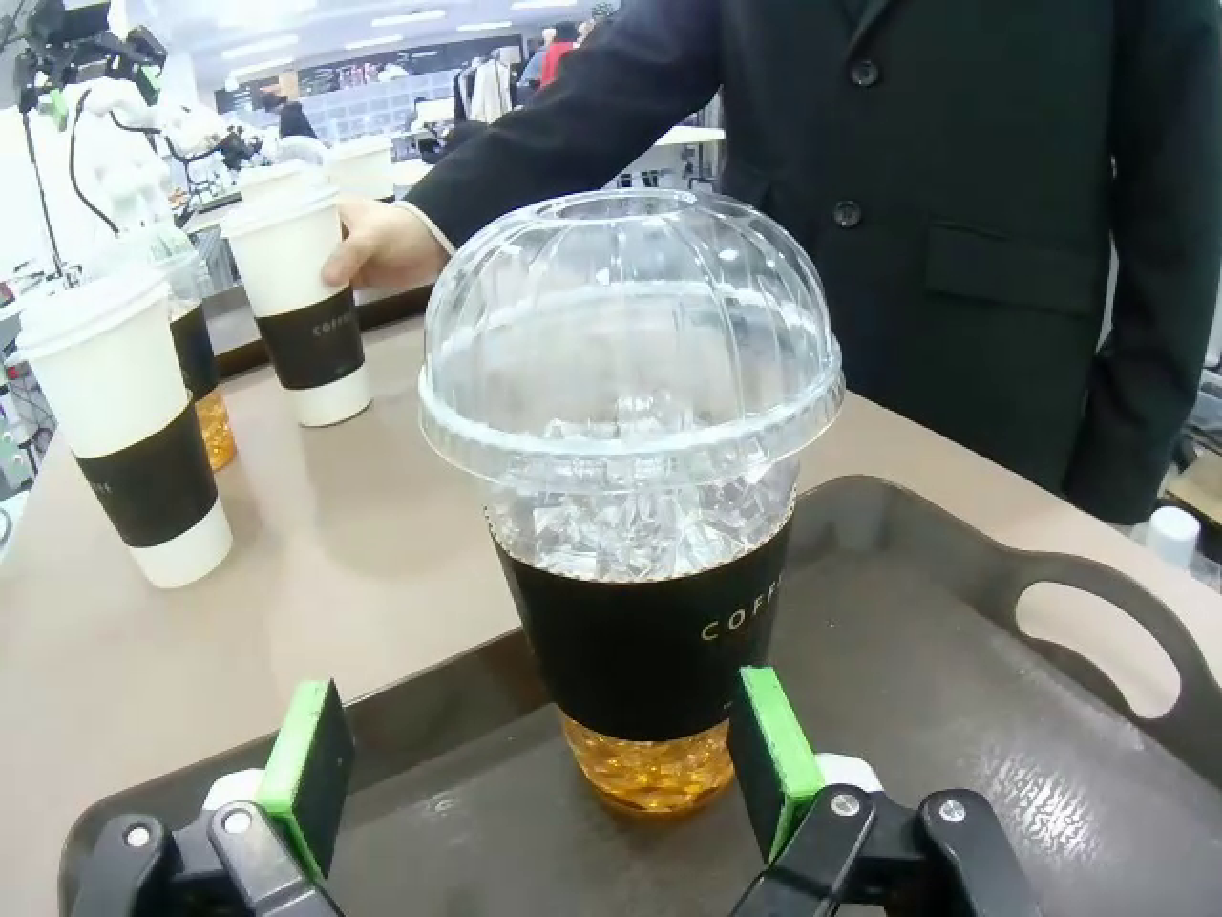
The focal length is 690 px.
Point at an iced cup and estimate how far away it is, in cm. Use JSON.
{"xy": [631, 373], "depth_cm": 11.7}
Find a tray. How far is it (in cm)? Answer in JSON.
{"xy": [902, 654], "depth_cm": 25.4}
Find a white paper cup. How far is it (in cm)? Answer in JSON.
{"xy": [96, 342], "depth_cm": 25.0}
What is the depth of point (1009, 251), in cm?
37.9
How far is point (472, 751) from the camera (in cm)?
23.5
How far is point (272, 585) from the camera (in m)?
0.328
